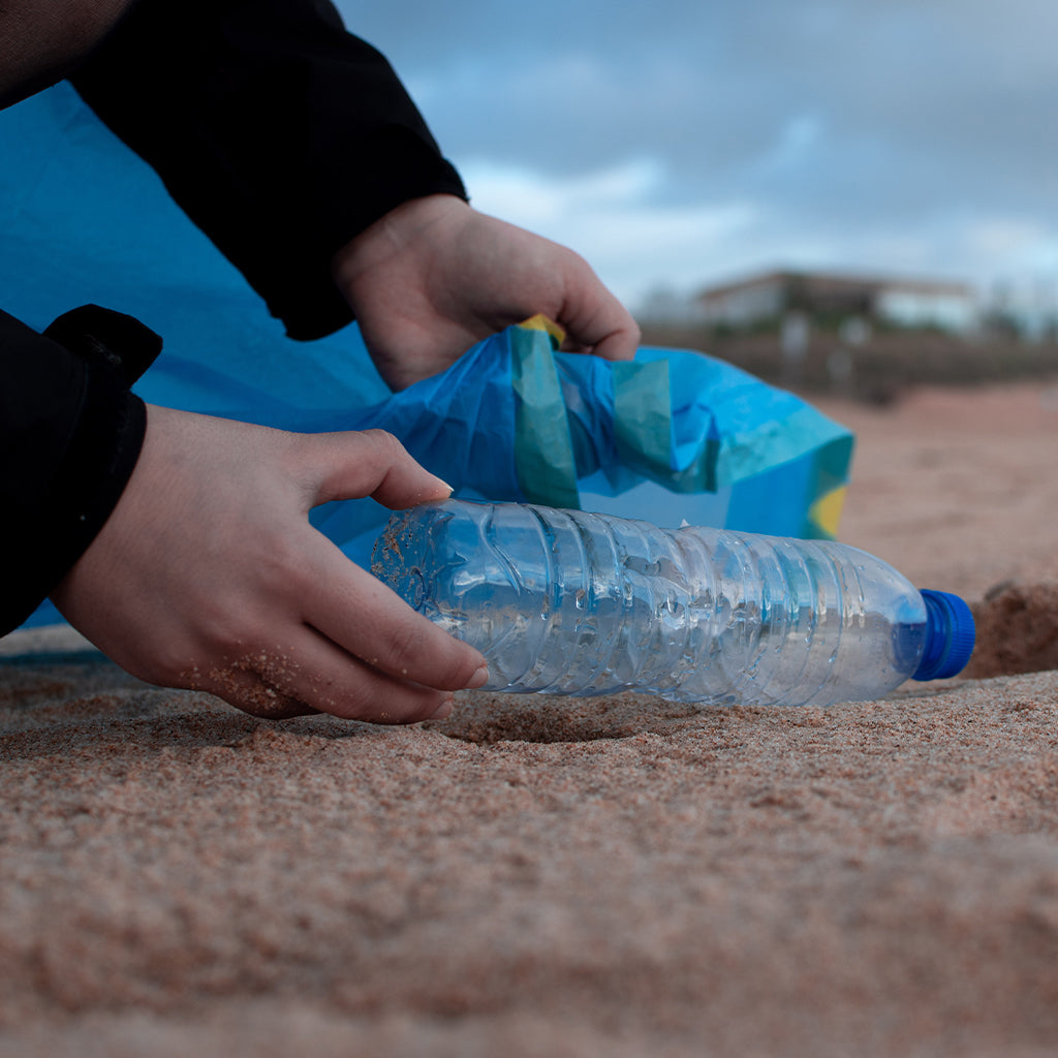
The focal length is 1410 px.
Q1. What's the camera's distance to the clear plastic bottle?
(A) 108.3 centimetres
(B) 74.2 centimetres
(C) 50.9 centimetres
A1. C

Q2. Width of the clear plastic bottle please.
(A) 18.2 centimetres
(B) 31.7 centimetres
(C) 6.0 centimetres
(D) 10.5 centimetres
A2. C

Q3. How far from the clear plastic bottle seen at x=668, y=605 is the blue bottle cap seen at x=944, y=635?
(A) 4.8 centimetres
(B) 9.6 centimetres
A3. B

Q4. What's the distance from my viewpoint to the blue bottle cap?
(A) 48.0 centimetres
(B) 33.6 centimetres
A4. A

